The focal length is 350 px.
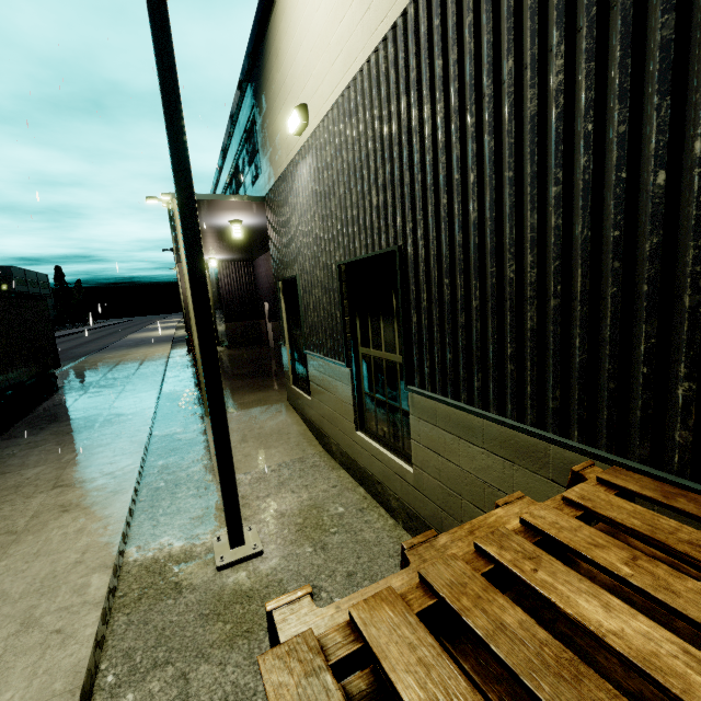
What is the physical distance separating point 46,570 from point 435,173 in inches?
227

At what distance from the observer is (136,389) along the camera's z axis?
1258 centimetres

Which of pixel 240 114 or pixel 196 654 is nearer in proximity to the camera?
pixel 196 654

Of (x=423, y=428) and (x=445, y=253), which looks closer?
(x=445, y=253)

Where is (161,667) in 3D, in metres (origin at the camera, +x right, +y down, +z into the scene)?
(-1.59, 2.68, 2.96)

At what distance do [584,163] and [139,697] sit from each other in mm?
4839

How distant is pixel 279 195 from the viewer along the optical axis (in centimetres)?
712

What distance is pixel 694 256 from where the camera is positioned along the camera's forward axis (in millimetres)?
1589

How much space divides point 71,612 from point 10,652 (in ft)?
1.41

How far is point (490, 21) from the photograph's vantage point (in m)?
2.34

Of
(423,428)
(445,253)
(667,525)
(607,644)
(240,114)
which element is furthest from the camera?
(240,114)

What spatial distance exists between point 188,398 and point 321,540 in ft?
29.1

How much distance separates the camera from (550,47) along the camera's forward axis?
2.02 metres

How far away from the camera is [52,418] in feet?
32.0

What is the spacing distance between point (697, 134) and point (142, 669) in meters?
5.08

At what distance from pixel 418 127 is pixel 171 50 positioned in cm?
252

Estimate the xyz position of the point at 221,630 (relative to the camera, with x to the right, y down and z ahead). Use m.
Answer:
(-1.19, 2.59, 3.25)

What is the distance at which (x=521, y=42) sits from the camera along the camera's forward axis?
7.11ft

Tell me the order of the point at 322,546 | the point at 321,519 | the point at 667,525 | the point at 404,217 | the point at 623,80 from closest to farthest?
the point at 667,525
the point at 623,80
the point at 404,217
the point at 322,546
the point at 321,519

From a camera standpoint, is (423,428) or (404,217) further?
(423,428)

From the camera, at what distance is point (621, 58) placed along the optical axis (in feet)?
5.67

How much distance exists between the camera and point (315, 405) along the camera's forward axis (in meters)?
6.94

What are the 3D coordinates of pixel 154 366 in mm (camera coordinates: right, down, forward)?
(-9701, 788, 17391)
